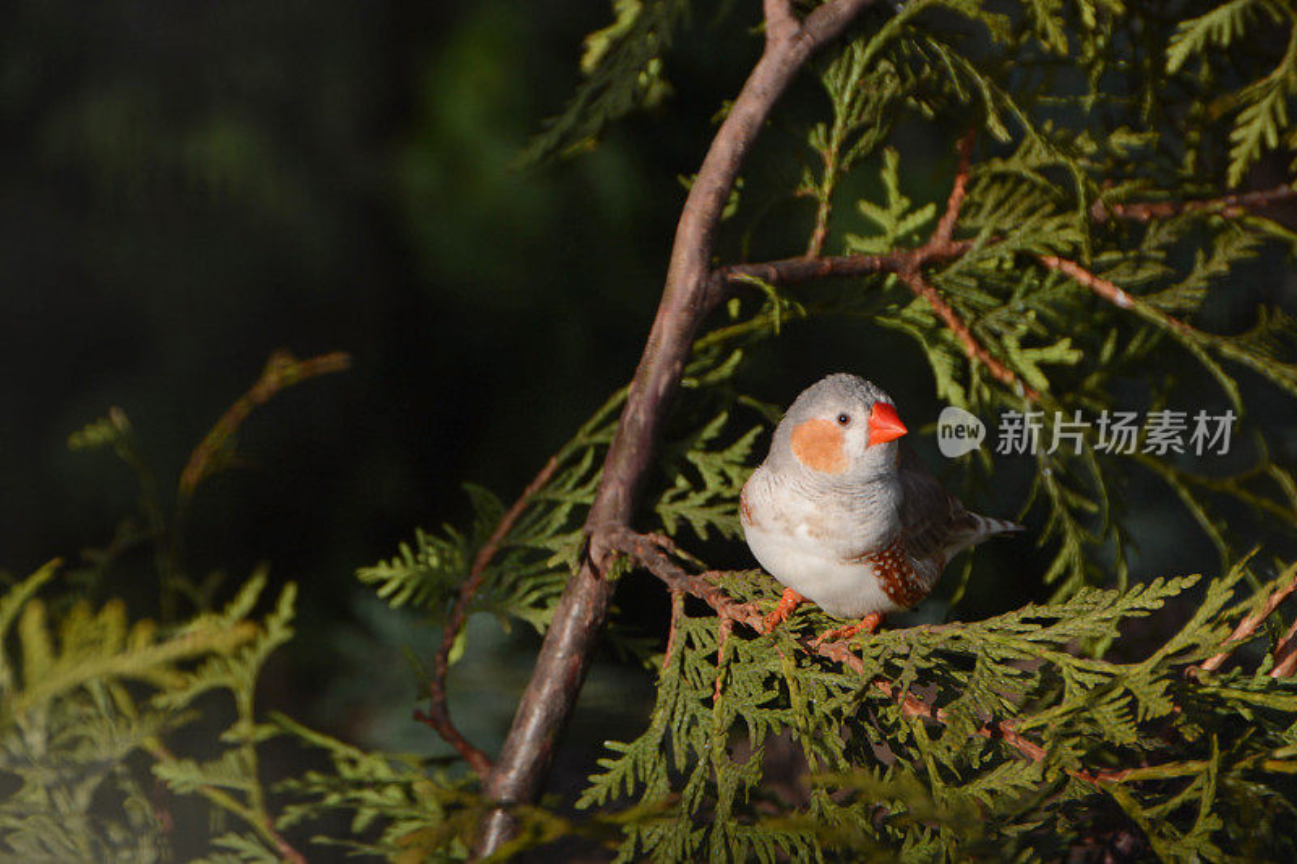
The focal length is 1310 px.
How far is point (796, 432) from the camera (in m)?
0.302
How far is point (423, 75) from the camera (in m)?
0.428
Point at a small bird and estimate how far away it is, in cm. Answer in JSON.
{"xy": [853, 508], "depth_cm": 30.0}
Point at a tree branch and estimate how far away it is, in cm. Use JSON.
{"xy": [837, 654], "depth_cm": 29.3}
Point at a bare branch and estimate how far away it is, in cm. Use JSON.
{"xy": [458, 624], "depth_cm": 35.7}
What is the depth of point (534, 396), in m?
0.445
